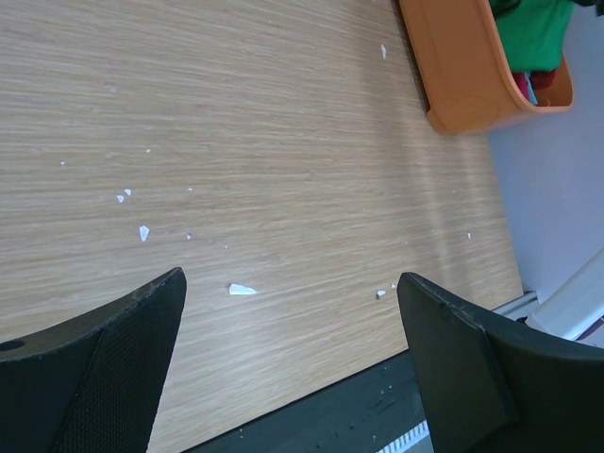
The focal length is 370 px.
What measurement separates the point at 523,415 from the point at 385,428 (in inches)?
20.26

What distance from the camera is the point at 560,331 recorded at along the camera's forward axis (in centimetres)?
49.8

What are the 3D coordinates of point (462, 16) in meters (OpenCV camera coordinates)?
(0.261, -0.347, 0.599)

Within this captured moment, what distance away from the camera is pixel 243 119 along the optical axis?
0.473 m

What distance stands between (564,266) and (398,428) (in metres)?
0.527

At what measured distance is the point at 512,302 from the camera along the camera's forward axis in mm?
771

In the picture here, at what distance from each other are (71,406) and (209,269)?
1.139 feet

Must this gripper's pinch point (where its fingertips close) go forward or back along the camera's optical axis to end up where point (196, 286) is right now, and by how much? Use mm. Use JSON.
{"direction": "forward", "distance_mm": 253}

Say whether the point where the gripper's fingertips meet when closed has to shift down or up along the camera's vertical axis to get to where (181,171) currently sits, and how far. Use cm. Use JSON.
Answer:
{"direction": "up", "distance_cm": 8.2}

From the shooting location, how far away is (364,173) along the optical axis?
58.3 centimetres

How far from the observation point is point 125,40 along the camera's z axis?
0.405 meters

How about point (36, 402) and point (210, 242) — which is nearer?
point (36, 402)

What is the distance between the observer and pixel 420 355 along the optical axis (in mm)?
124

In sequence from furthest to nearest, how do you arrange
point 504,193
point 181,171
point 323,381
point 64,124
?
point 504,193, point 323,381, point 181,171, point 64,124

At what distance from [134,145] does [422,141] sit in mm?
503

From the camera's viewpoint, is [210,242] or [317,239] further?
[317,239]

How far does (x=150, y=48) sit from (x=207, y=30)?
0.274 ft

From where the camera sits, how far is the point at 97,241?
1.165 ft

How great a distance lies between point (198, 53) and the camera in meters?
0.453

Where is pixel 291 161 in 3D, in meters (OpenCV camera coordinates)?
(-0.016, -0.091, 0.505)

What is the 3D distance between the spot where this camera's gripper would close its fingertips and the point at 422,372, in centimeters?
5.9

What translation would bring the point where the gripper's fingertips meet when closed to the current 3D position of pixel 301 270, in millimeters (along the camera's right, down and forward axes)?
(1, 36, 335)

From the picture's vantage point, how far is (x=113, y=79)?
0.390 m

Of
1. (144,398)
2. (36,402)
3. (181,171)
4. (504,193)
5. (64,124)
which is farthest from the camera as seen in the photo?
(504,193)

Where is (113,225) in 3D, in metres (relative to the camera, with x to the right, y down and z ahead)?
(-0.188, -0.003, 0.366)

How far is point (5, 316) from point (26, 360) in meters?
0.323

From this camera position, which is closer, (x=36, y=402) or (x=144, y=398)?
(x=36, y=402)
